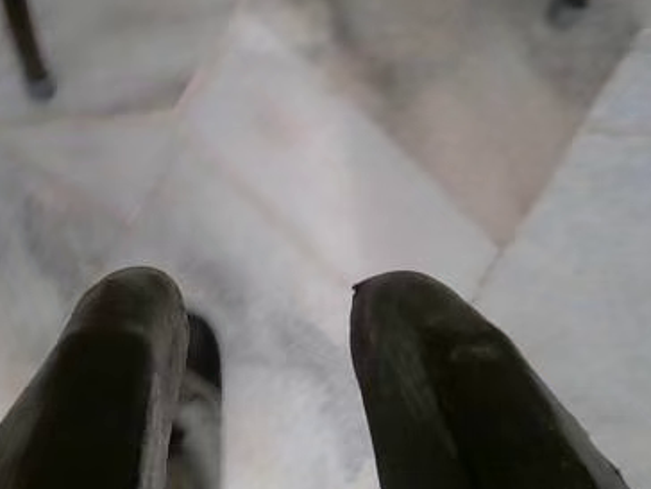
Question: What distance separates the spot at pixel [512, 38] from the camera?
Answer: 670 mm

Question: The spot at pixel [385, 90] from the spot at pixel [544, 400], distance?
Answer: 601 mm

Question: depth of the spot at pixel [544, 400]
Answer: 70 mm

